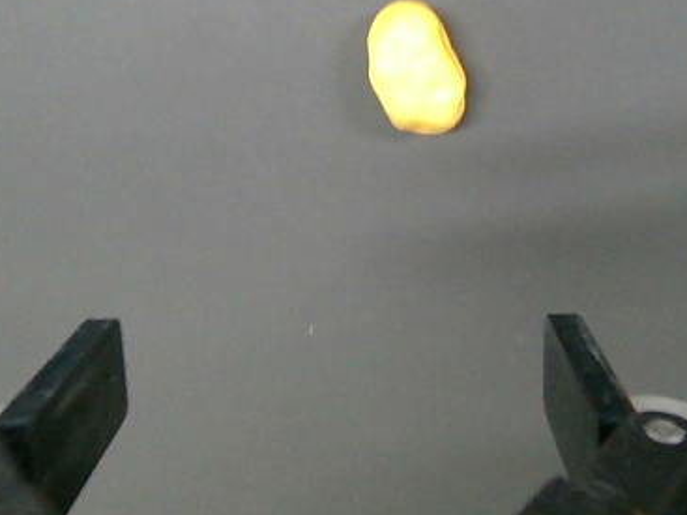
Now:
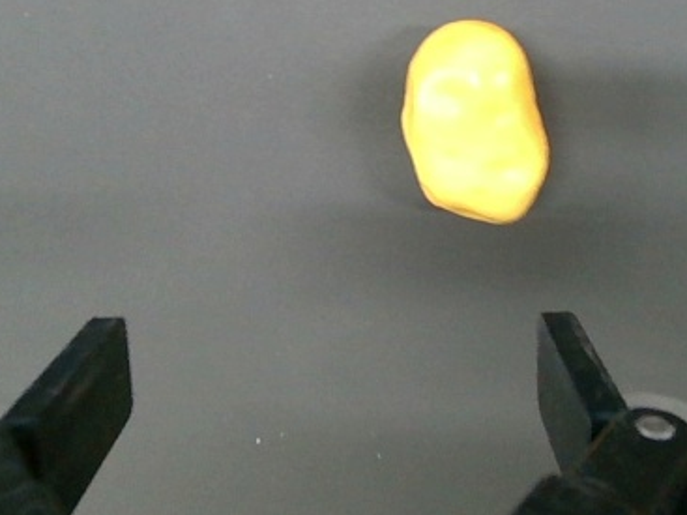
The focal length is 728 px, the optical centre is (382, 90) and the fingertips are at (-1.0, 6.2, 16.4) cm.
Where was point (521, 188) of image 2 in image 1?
[451, 100]
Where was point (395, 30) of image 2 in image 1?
[357, 20]
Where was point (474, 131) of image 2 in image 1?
[413, 68]
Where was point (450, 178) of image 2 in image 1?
[404, 102]
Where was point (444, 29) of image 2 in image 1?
[385, 9]
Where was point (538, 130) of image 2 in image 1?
[455, 60]
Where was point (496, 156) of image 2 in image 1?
[431, 80]
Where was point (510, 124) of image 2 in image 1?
[435, 59]
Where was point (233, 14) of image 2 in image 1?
[247, 27]
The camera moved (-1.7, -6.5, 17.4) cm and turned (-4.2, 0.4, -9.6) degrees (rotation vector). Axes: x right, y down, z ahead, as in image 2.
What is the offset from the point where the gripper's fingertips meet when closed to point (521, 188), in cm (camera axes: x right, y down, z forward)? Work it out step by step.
Match in image 1: (451, 100)
Lens distortion: small
Without the rotation = (451, 100) rotated by (4.2, -0.4, 9.6) degrees = (448, 58)
Shift in y = 58 - 188 = -130 px
Pixels from centre = 58 - 90 = -32 px
Depth = (focal length × move down - pixels from centre × move ahead) / shift = (728 × (-6.5) - (-32) × 17.4) / (-130) = (-4732 - (-556.8)) / (-130) = -4175.2 / (-130) = 32.1 cm
Right of the camera = (x - centre x) × depth / focal length = (521 - 382) × 32.1 / 728 = 6.1 cm
Down from the camera = (y - centre y) × depth / focal length = (188 - 90) × 32.1 / 728 = 4.3 cm
From the fingertips = (right, down, depth) - fingertips = (6.1, 4.3, 32.1) - (-1.0, 6.2, 16.4) = (7.1, -1.9, 15.7) cm
Would closing now pinch that exact spot? no
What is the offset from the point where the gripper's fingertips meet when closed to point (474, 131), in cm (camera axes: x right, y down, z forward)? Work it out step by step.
Match in image 1: (413, 68)
Lens distortion: small
Without the rotation = (413, 68) rotated by (4.2, -0.4, 9.6) degrees = (416, 20)
Shift in y = 20 - 131 = -111 px
Pixels from centre = 20 - 90 = -70 px
Depth = (focal length × move down - pixels from centre × move ahead) / shift = (728 × (-6.5) - (-70) × 17.4) / (-111) = (-4732 - (-1218)) / (-111) = -3514 / (-111) = 31.7 cm
Right of the camera = (x - centre x) × depth / focal length = (474 - 382) × 31.7 / 728 = 4.0 cm
Down from the camera = (y - centre y) × depth / focal length = (131 - 90) × 31.7 / 728 = 1.8 cm
From the fingertips = (right, down, depth) - fingertips = (4.0, 1.8, 31.7) - (-1.0, 6.2, 16.4) = (5.0, -4.4, 15.3) cm
Would closing now pinch that exact spot? no
